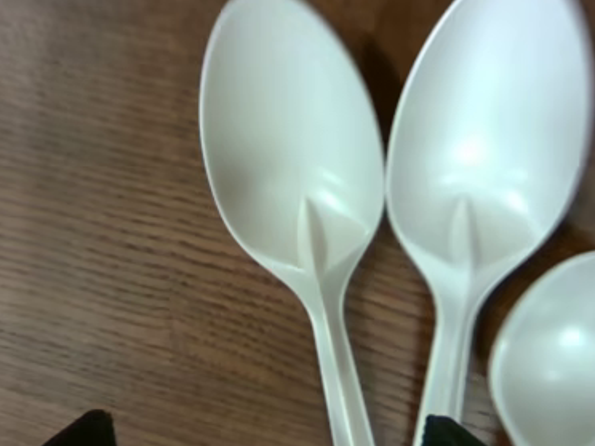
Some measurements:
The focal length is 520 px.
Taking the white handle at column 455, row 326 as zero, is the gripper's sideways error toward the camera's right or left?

Left

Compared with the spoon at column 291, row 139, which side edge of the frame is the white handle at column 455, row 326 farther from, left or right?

Left

